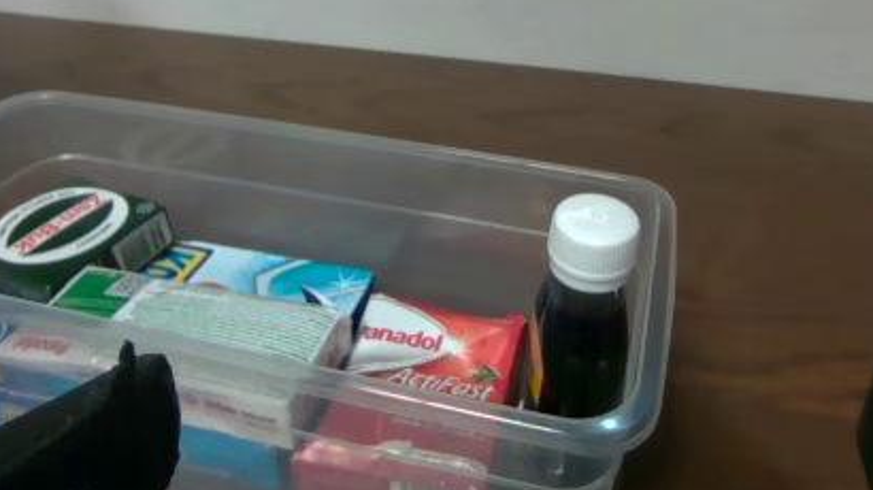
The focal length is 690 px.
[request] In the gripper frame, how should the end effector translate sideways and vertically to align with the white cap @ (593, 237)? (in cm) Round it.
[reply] Move the gripper 2cm right and 4cm down.
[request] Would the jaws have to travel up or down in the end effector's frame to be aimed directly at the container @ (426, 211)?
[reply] Move the gripper down.
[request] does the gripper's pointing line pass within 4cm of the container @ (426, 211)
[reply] no
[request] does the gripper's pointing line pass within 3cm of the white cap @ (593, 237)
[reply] no
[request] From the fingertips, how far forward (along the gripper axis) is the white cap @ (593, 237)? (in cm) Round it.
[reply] 12cm in the pointing direction.
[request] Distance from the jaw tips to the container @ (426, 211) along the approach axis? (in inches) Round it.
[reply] 8in forward.
